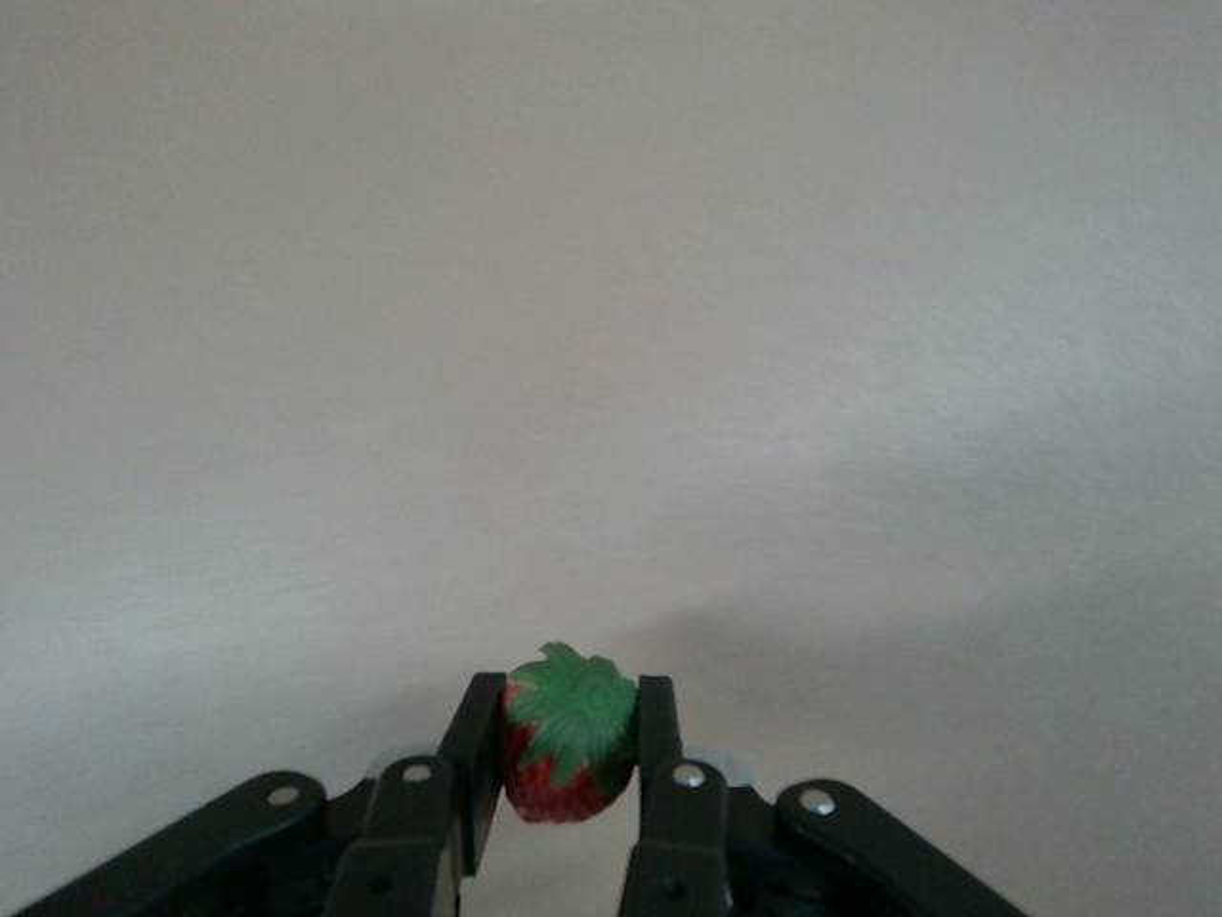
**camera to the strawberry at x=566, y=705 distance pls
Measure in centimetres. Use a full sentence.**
Looking through the camera, the strawberry at x=566, y=705 is about 14.0 cm away.

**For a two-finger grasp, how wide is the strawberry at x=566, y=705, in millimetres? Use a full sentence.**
The real-world width of the strawberry at x=566, y=705 is close to 25 mm.

